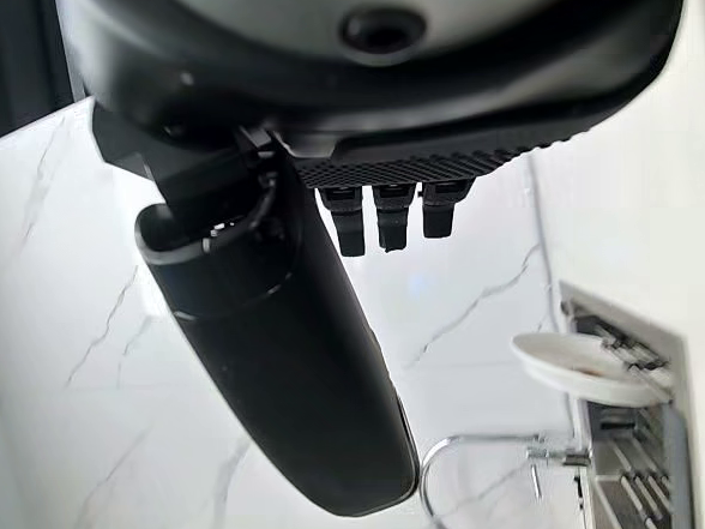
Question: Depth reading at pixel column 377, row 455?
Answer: 79 mm

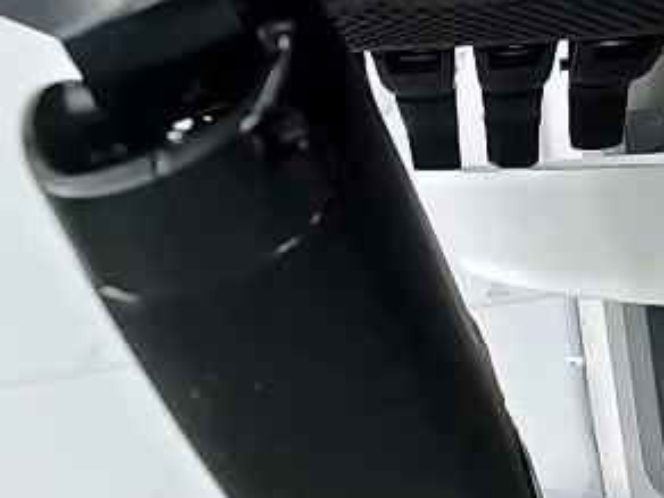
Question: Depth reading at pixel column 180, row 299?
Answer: 64 mm

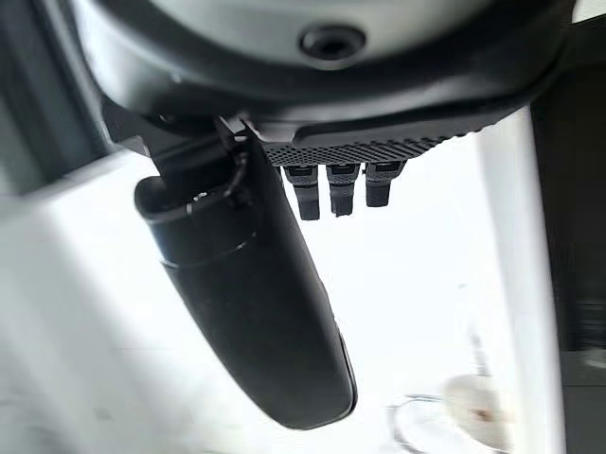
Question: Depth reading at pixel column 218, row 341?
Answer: 69 mm

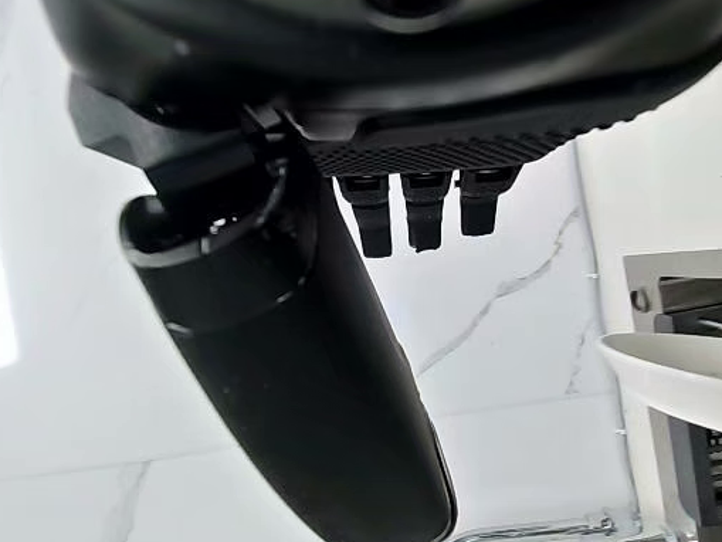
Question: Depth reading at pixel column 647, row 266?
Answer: 407 mm

